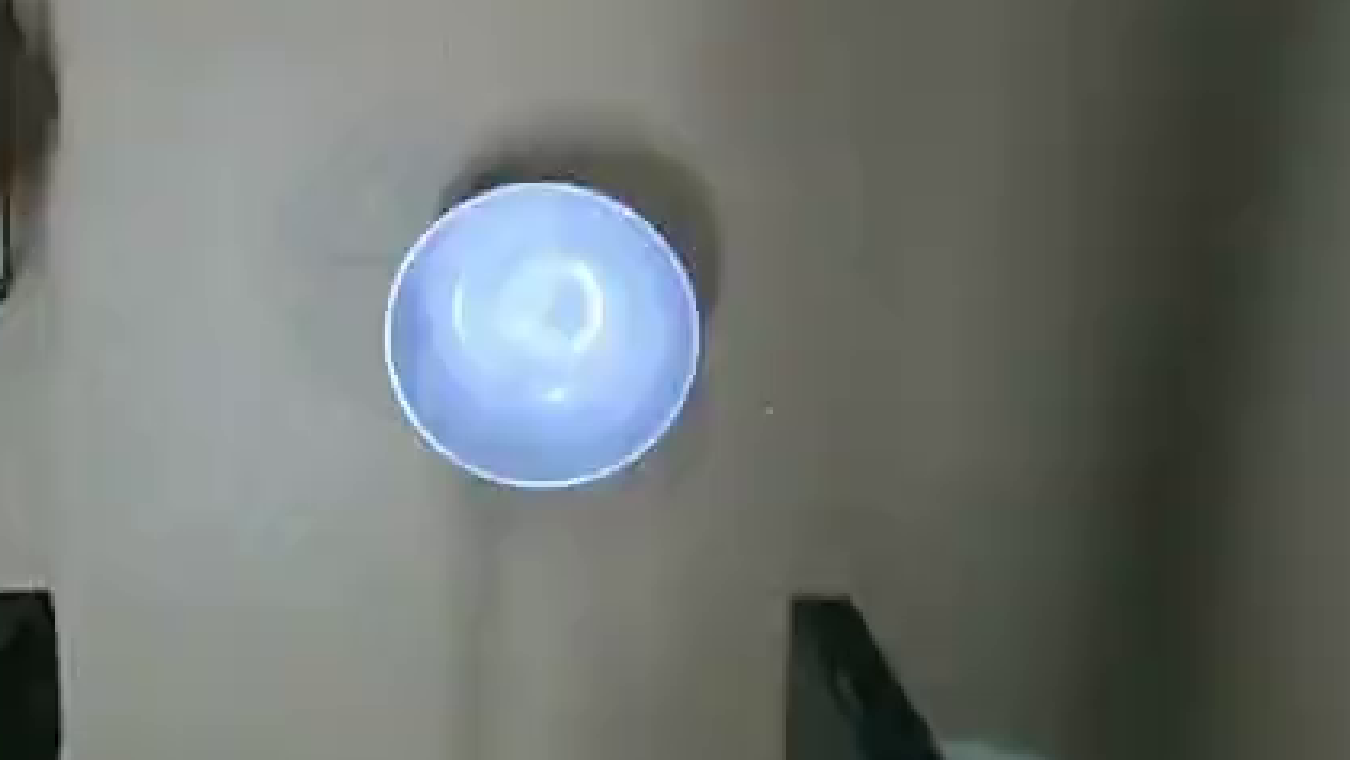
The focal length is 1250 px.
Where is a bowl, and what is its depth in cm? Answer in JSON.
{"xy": [543, 331], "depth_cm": 58.3}
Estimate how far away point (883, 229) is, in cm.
58.0
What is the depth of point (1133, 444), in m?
0.593
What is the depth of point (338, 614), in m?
0.620
